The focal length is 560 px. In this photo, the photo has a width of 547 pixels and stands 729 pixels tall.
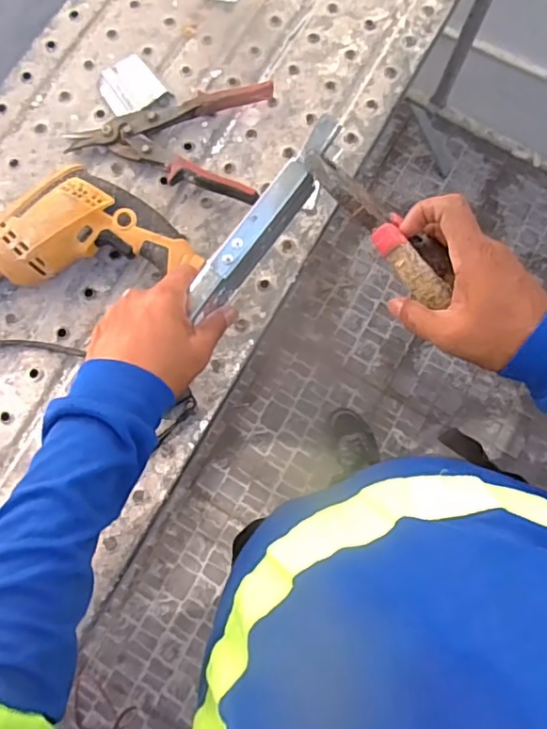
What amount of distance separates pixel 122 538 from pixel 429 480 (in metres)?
0.327

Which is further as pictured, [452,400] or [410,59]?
[452,400]

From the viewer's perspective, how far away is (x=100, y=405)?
0.356 meters

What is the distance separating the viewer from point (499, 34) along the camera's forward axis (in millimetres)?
1321

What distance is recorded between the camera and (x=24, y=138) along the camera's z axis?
2.076 feet

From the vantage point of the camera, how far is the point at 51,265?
557 mm

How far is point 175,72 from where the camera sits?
656 mm

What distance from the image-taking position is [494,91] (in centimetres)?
144.3

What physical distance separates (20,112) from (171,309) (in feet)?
1.366

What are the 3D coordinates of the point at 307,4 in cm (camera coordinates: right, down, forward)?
(4.1, -44.3, 67.5)

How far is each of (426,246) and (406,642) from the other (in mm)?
286

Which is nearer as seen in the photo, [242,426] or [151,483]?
[151,483]

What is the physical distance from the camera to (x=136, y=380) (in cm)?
37.1

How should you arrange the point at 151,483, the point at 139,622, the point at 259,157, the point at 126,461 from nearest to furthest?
the point at 126,461 → the point at 151,483 → the point at 259,157 → the point at 139,622

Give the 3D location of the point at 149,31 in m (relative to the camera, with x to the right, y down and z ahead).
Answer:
(-0.151, -0.405, 0.667)

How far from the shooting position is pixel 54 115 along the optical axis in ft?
2.097

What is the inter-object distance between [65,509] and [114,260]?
0.340 m

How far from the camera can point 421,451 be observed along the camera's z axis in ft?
4.936

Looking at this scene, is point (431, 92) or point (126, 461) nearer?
point (126, 461)

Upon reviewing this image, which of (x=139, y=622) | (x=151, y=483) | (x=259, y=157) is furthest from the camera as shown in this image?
(x=139, y=622)

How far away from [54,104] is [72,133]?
48 mm

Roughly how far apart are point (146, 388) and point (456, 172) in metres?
1.534

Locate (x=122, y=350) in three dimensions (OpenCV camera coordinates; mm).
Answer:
(-103, -10, 382)
